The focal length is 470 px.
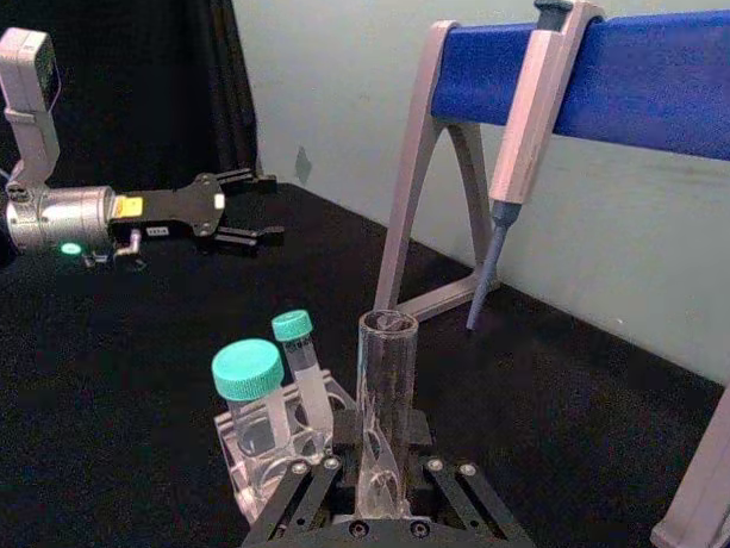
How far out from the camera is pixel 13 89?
0.991 ft

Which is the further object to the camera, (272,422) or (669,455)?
(669,455)

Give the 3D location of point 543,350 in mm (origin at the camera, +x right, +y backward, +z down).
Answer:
(163, -429, 70)

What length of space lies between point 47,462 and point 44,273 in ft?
1.274

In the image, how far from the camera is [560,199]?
0.457 meters

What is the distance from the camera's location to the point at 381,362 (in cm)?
13.5

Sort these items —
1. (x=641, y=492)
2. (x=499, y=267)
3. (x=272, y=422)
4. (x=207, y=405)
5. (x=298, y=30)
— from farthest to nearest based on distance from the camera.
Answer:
(x=298, y=30) > (x=499, y=267) > (x=207, y=405) > (x=641, y=492) > (x=272, y=422)

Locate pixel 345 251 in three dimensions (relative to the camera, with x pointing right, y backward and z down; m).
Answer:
(-0.026, -0.647, -0.030)

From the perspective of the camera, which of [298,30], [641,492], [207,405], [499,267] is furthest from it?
[298,30]

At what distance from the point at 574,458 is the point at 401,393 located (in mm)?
245

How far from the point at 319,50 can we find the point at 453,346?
0.528 meters

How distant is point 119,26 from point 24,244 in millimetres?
665

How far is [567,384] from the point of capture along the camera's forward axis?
15.26 inches

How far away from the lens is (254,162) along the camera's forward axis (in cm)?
106.6

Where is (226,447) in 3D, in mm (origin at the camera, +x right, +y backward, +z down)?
(-79, -266, 99)

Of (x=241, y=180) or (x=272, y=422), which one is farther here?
(x=241, y=180)

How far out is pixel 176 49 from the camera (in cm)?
92.3

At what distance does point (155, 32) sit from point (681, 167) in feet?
3.025

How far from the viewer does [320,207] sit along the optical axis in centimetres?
81.2

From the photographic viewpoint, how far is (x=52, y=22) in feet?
2.645

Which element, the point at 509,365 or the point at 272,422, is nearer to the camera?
the point at 272,422

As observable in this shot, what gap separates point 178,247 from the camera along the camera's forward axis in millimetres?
689

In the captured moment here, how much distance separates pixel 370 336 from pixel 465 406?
0.865ft
